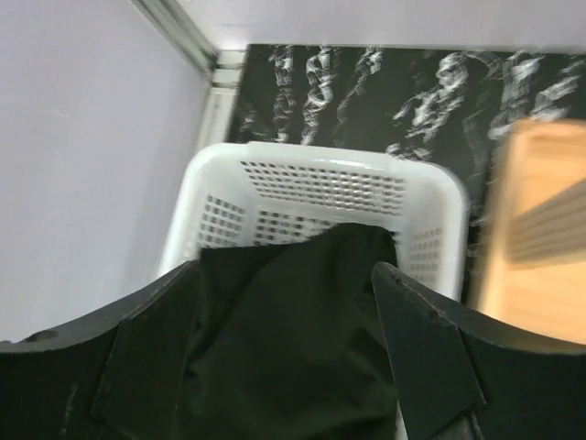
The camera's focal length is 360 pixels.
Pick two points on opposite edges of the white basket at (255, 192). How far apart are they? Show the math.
Actual span ≈ 27.0 cm
Edge pixels: (176, 205), (465, 229)
Span in pixels = √((465 - 176)² + (229 - 205)²) = 290 px
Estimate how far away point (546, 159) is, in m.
0.365
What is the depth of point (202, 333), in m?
0.334
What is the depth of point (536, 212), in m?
0.272
